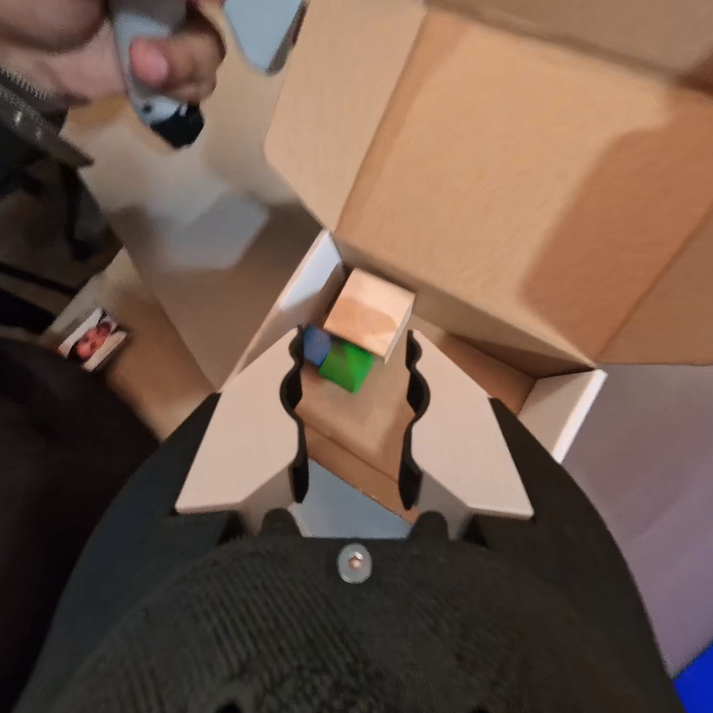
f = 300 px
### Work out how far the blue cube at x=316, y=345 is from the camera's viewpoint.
Maybe 18.1 cm.

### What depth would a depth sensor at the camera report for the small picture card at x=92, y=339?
29.6 cm.

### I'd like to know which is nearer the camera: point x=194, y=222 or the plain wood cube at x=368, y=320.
The plain wood cube at x=368, y=320, it seems.

